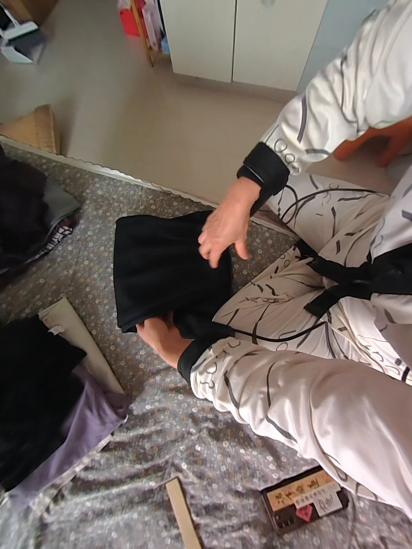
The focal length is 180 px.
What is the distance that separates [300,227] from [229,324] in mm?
338

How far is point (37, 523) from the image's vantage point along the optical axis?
0.381 meters

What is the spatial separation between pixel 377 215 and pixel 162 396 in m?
0.625

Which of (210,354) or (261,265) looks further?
(261,265)

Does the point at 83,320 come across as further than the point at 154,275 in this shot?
Yes

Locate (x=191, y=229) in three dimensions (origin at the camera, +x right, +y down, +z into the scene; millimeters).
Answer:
(-35, -109, 441)

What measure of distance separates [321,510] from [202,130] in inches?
79.58

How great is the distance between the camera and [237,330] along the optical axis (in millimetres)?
331

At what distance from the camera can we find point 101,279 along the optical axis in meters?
0.493

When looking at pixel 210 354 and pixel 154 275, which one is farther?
pixel 154 275

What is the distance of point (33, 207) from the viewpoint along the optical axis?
1.539 feet

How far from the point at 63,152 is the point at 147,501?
1.970 meters

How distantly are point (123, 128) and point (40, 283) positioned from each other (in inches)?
61.23

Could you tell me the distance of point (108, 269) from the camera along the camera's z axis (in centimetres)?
49.0

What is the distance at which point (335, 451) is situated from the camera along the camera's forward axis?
152 mm

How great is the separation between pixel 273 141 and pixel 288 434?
1.190ft

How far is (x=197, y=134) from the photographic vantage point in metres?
1.512

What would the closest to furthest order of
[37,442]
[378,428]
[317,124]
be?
1. [378,428]
2. [317,124]
3. [37,442]

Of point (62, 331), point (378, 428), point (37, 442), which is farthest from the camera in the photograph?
point (62, 331)

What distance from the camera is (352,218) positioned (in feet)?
1.328

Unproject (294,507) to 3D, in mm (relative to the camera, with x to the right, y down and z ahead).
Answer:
(191, 506, 387)

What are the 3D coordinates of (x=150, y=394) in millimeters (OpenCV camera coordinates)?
(-135, 291, 433)

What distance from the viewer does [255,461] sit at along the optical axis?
0.406 m
